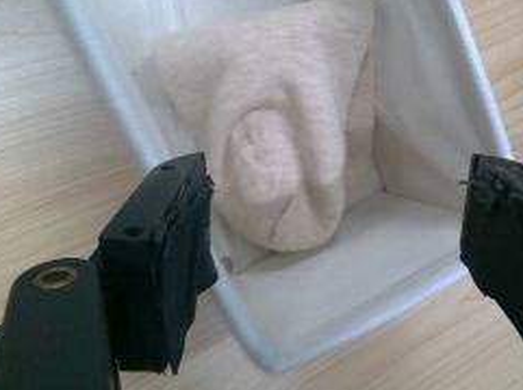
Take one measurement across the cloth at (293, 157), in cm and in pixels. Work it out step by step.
Physical size ~ 9.9 cm
Edges: (260, 15), (314, 245)
Size in the image = sqrt((314 - 260)**2 + (245 - 15)**2) = 236 px
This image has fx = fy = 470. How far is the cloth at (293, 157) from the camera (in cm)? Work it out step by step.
Distance = focal length * physical size / size in the image = 470 * 9.9 / 236 = 19.7 cm
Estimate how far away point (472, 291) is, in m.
0.281
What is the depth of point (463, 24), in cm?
14.7
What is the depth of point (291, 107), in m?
0.186
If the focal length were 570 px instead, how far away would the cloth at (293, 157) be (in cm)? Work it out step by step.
Distance = focal length * physical size / size in the image = 570 * 9.9 / 236 = 23.9 cm
